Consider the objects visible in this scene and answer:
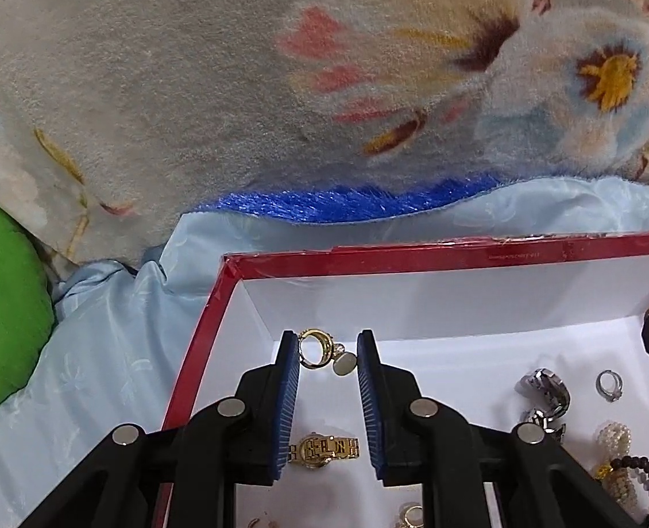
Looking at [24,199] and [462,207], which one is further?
[24,199]

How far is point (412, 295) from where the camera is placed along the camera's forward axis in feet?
0.652

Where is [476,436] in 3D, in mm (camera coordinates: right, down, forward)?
(34, 39, 68)

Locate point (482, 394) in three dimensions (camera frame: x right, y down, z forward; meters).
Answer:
(0.100, 0.084, 0.198)

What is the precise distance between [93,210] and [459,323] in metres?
0.340

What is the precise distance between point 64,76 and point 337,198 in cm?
24.9

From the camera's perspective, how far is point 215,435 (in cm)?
6.6

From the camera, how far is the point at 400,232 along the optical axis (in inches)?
9.30

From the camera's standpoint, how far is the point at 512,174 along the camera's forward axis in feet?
0.933

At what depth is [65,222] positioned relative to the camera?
0.302 metres

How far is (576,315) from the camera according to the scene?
0.201 meters

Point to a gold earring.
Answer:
(317, 349)

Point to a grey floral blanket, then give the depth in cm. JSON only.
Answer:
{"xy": [326, 46], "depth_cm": 19.7}

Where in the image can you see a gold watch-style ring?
(324, 448)

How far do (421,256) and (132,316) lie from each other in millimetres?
242

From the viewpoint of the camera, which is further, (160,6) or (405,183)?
(405,183)

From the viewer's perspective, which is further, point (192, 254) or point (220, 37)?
point (192, 254)

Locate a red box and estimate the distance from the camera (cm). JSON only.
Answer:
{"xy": [498, 254], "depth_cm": 17.1}

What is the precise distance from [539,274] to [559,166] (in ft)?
0.521

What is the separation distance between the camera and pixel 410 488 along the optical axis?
0.556ft

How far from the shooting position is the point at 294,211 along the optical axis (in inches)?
11.30
